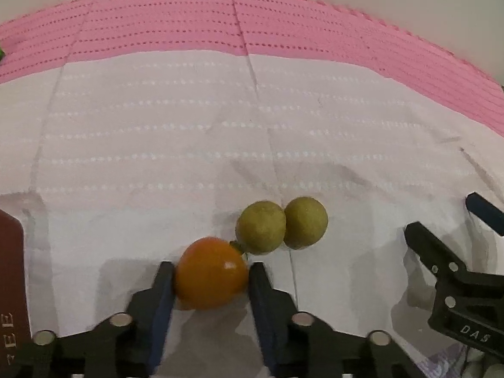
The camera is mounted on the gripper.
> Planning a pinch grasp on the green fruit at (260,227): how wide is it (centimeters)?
about 2.4 cm
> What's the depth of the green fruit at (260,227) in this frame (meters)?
about 0.121 m
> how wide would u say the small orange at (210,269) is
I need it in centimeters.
about 3.2 cm
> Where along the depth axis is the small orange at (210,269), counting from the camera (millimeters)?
about 104 mm
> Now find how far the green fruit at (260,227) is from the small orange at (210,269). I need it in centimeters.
about 3.2 cm
